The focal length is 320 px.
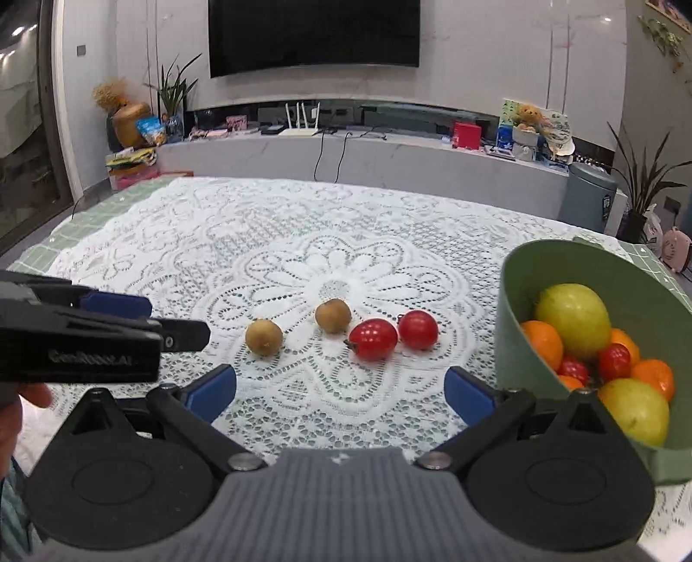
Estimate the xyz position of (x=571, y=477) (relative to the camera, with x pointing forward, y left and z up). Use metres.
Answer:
(0.043, -0.044, -0.036)

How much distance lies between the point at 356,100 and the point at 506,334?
1774 millimetres

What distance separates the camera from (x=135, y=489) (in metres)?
0.041

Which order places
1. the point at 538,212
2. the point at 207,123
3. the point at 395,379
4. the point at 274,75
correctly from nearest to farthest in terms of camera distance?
the point at 395,379, the point at 538,212, the point at 274,75, the point at 207,123

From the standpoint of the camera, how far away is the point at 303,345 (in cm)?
24.5

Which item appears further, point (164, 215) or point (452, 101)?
point (452, 101)

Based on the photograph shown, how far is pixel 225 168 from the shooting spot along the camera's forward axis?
5.630ft

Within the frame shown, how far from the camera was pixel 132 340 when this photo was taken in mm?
106

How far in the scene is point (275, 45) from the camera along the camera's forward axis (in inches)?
53.84

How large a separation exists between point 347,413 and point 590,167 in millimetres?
1539

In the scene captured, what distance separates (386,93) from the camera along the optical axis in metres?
1.490

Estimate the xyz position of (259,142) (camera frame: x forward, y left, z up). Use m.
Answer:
(1.572, 0.431, 0.792)

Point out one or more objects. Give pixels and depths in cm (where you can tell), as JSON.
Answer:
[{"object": "green bowl", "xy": [510, 337], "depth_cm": 14.8}, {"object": "lace tablecloth", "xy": [303, 225]}, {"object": "white lace cloth", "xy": [268, 260]}, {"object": "tabletop", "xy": [130, 242], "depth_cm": 39.5}]

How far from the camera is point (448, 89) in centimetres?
138.3

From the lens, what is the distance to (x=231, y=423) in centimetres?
18.8

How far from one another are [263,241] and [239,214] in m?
0.104

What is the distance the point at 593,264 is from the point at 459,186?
4.448ft

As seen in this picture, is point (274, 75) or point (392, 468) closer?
point (392, 468)
